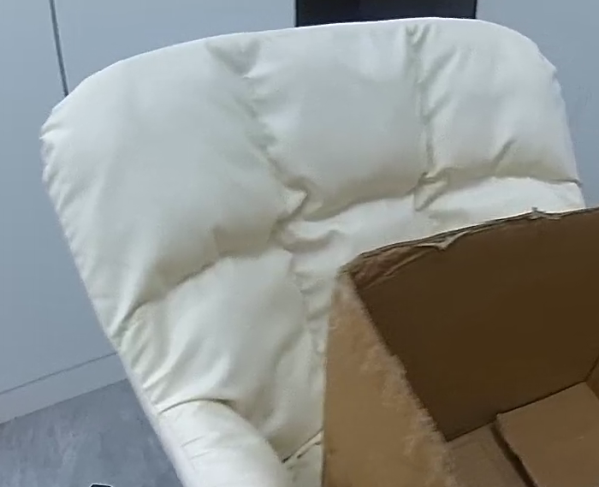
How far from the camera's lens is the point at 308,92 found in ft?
1.409

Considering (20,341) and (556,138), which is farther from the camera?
(20,341)

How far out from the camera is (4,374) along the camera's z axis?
91.4 centimetres

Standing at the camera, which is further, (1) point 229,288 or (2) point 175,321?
(1) point 229,288

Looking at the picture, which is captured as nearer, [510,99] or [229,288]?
[229,288]

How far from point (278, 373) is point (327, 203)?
15.4cm

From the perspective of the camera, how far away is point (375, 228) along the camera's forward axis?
481mm

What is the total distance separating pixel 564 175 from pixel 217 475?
44.8 centimetres

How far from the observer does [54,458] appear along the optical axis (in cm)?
88.6

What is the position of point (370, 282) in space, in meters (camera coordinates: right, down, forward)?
(0.036, 0.019, 0.261)

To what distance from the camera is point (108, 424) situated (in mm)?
959

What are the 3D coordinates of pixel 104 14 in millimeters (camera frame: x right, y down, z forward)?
(-292, -351, 699)

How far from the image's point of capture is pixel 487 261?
288mm

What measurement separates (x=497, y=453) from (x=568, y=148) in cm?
32.9

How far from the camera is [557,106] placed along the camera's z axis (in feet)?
1.642

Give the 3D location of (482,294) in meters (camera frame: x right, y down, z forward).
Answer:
(0.110, 0.029, 0.303)

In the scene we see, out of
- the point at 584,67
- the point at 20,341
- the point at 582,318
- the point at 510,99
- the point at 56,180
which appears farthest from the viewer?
the point at 584,67

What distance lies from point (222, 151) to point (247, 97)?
5.7 centimetres

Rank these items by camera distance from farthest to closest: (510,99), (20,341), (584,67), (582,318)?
(584,67) → (20,341) → (510,99) → (582,318)

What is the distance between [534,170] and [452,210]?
9.8 centimetres

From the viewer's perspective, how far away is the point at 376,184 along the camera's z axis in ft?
1.565

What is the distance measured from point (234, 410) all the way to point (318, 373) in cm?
10.5

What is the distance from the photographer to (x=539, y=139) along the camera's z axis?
0.490 meters
